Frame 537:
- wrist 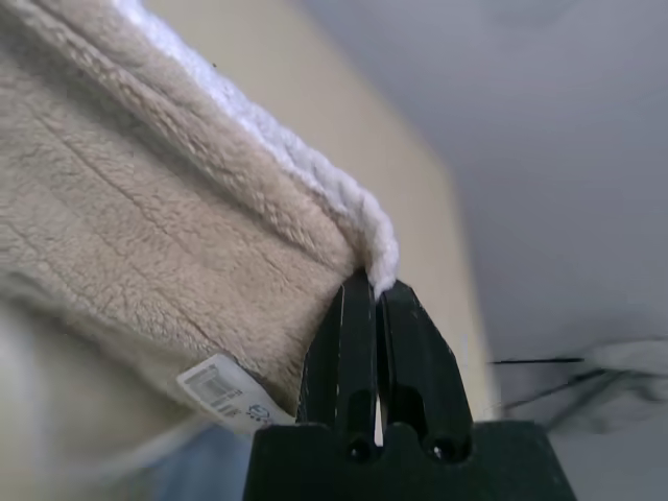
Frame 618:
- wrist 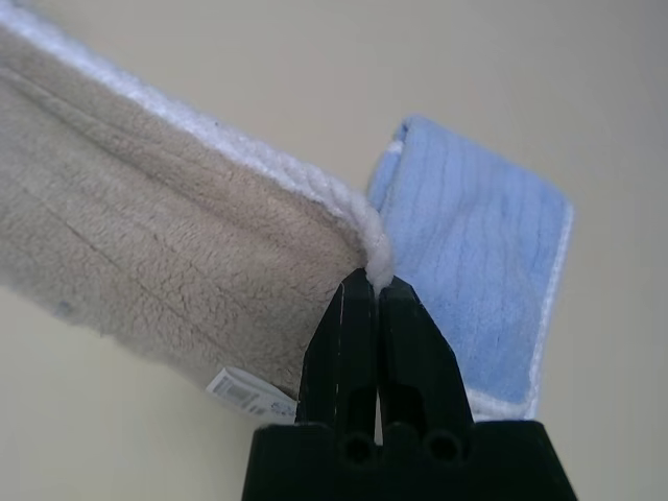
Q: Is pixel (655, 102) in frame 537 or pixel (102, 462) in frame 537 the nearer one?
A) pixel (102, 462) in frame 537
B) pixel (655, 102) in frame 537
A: A)
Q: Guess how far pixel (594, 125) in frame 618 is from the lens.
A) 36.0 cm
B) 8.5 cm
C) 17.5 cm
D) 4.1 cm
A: A)
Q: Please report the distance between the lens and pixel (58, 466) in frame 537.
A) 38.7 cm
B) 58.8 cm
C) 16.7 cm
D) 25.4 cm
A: C)
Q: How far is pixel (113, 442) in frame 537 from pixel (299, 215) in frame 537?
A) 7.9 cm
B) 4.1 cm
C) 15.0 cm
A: C)
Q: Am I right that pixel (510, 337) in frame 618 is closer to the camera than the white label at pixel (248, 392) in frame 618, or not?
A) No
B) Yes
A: A)
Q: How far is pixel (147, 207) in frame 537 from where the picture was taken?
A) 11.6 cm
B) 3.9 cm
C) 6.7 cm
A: A)
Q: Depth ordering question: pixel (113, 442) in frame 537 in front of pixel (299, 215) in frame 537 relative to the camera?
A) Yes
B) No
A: B)
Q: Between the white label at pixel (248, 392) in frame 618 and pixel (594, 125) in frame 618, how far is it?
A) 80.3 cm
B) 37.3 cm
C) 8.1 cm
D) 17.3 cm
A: B)
